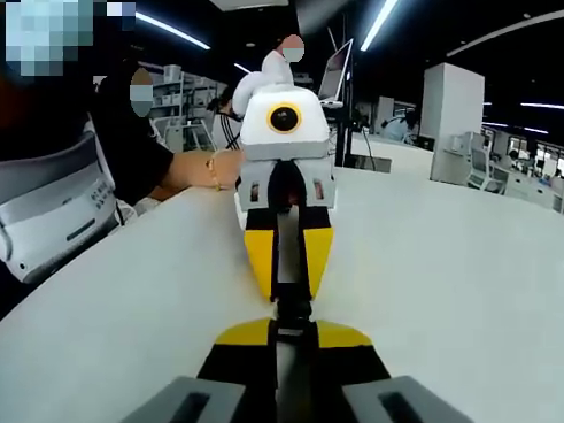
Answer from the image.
### Any idea how far the point at (488, 128) is from the point at (443, 98)? (in inches) No need to be exact. Answer in a sentence.
The point at (488, 128) and the point at (443, 98) sit about 67 inches from each other.

### please estimate depth for the buckle at (293, 312)
(in inches) No need to be exact. Answer in a sentence.
The depth at the buckle at (293, 312) is 5 inches.

### Estimate the camera's range to the point at (412, 138). (in inches) No need to be exact. Answer in a sentence.
Judging by eye, the point at (412, 138) is 161 inches from the camera.

